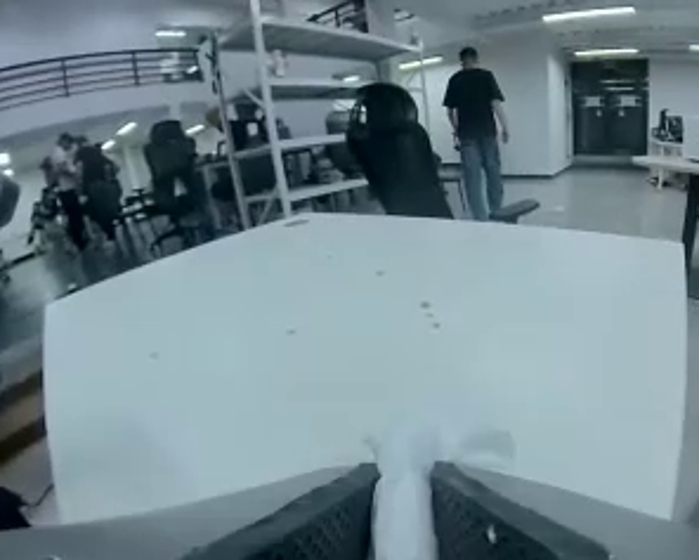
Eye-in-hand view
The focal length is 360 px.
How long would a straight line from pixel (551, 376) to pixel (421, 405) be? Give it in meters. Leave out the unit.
0.083
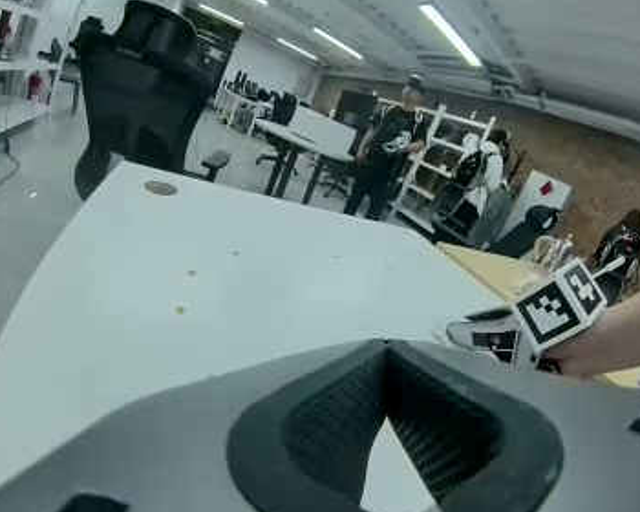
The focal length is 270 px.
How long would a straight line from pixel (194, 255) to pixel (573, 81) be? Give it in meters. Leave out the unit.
4.229
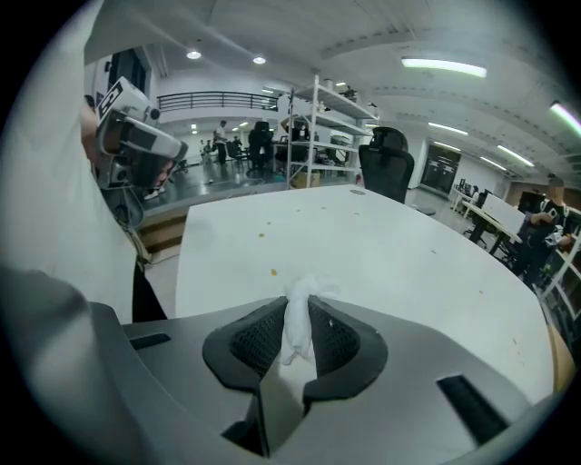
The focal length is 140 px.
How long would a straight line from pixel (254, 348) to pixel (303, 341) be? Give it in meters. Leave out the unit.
0.048
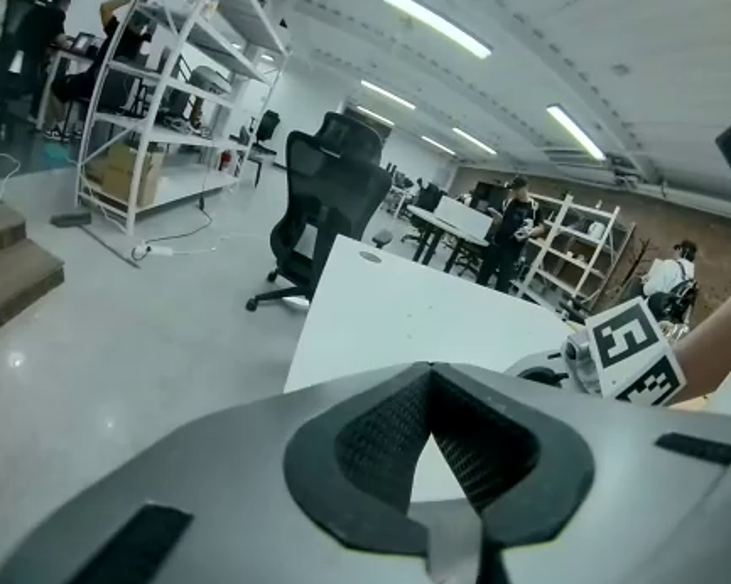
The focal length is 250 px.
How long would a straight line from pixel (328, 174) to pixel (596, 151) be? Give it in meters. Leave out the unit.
3.477
